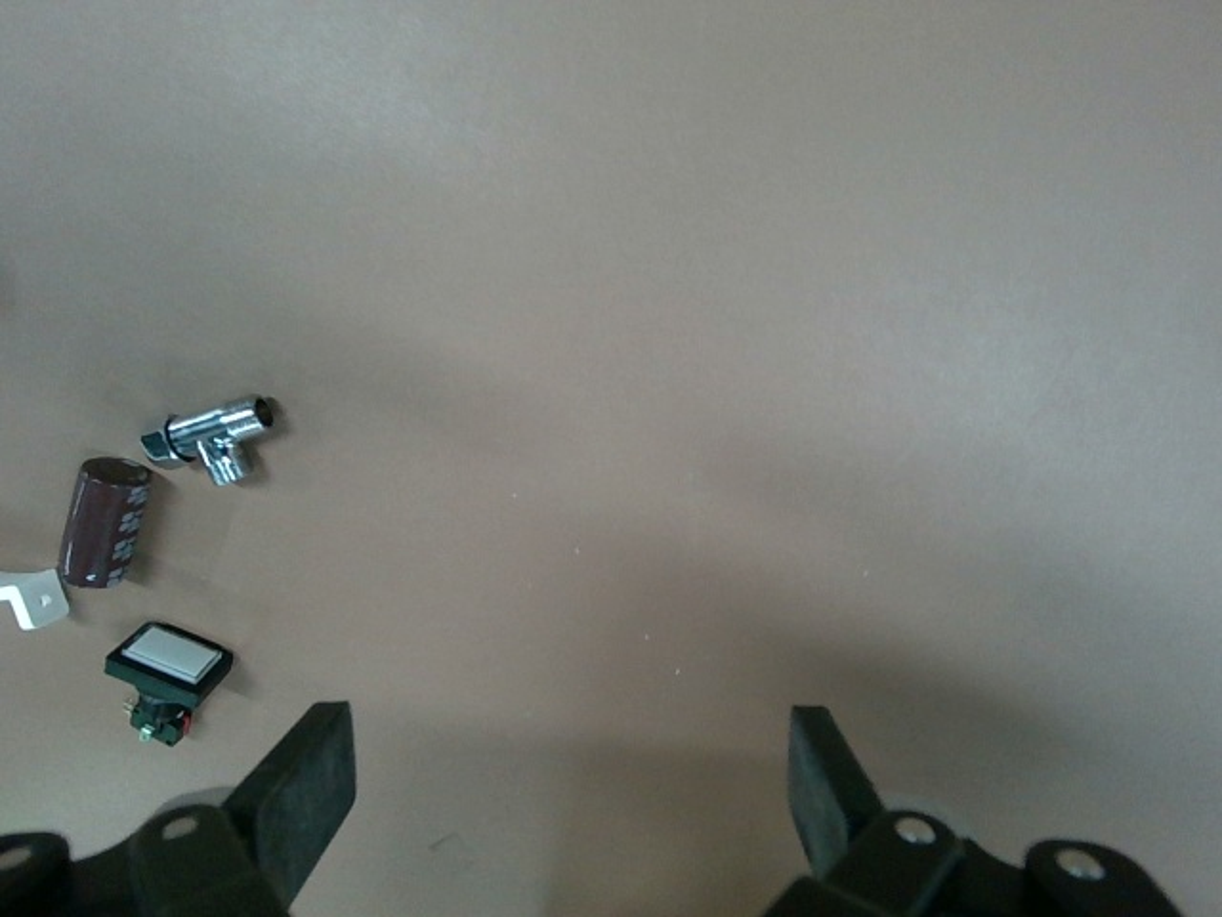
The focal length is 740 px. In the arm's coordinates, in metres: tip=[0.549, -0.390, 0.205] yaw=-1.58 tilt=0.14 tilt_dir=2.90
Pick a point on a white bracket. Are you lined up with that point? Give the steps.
White bracket: pixel (29, 600)
Spot straight below the gripper: (610, 496)
Offset right in the image ≈ -0.299 m
Offset up in the image ≈ -0.049 m
Image right, in the arm's axes = (cos(yaw), sin(yaw)) = (cos(-1.58), sin(-1.58)) = (-0.009, -1.000)
Image up, in the arm's axes = (-sin(yaw), cos(yaw)) = (1.000, -0.009)
Move = offset right × image right + offset up × image up = -0.299 × (-0.009, -1.000) + (-0.049) × (1.000, -0.009) = (-0.046, 0.299) m
New position = tip + move = (0.549, -0.390) + (-0.046, 0.299) = (0.503, -0.091) m
Distance to move = √((-0.046)² + 0.299²) = 0.303 m
Lined up (within 0.02 m)? 0.303 ≥ 0.02, so no
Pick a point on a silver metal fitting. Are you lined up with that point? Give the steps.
Silver metal fitting: pixel (216, 438)
Spot straight below the gripper: (610, 496)
Offset right in the image ≈ -0.187 m
Offset up in the image ≈ 0.034 m
Image right, in the arm's axes = (cos(yaw), sin(yaw)) = (cos(-1.58), sin(-1.58)) = (-0.009, -1.000)
Image up, in the arm's axes = (-sin(yaw), cos(yaw)) = (1.000, -0.009)
Move = offset right × image right + offset up × image up = -0.187 × (-0.009, -1.000) + 0.034 × (1.000, -0.009) = (0.036, 0.187) m
New position = tip + move = (0.549, -0.390) + (0.036, 0.187) = (0.585, -0.203) m
Distance to move = √(0.036² + 0.187²) = 0.190 m
Lined up (within 0.02 m)? 0.190 ≥ 0.02, so no
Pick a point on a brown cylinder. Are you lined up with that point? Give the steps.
Brown cylinder: pixel (105, 518)
Spot straight below the gripper: (610, 496)
Offset right in the image ≈ -0.247 m
Offset up in the image ≈ -0.004 m
Image right, in the arm's axes = (cos(yaw), sin(yaw)) = (cos(-1.58), sin(-1.58)) = (-0.009, -1.000)
Image up, in the arm's axes = (-sin(yaw), cos(yaw)) = (1.000, -0.009)
Move = offset right × image right + offset up × image up = -0.247 × (-0.009, -1.000) + (-0.004) × (1.000, -0.009) = (-0.002, 0.247) m
New position = tip + move = (0.549, -0.390) + (-0.002, 0.247) = (0.547, -0.143) m
Distance to move = √((-0.002)² + 0.247²) = 0.247 m
Lined up (within 0.02 m)? 0.247 ≥ 0.02, so no
